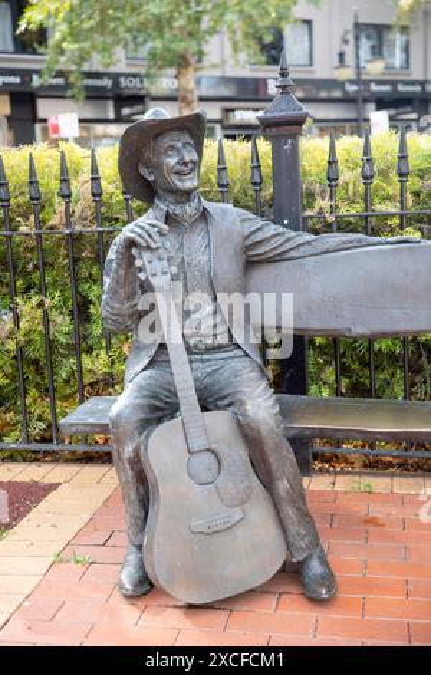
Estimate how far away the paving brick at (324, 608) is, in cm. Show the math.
Endpoints: (277, 602), (361, 605)
Physical size ≈ 32.6 cm
Size in the image = √((361 - 277)² + (605 - 602)²) = 84 px
Focal length ≈ 790 px
Depth = focal length · physical size / size in the image = 790 · 32.6 / 84 = 306.6 cm
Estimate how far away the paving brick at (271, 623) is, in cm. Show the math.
Endpoints: (228, 621), (316, 625)
Physical size ≈ 32.7 cm
Size in the image = √((316 - 228)² + (625 - 621)²) = 88 px
Depth = focal length · physical size / size in the image = 790 · 32.7 / 88 = 293.6 cm
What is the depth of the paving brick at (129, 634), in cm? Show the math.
Endpoints: (87, 635), (177, 635)
Physical size ≈ 32.6 cm
Size in the image = 177 - 87 = 90 px
Depth = focal length · physical size / size in the image = 790 · 32.6 / 90 = 286.2 cm
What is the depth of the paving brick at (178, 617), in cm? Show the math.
Endpoints: (141, 615), (227, 617)
Physical size ≈ 32.4 cm
Size in the image = √((227 - 141)² + (617 - 615)²) = 86 px
Depth = focal length · physical size / size in the image = 790 · 32.4 / 86 = 297.6 cm
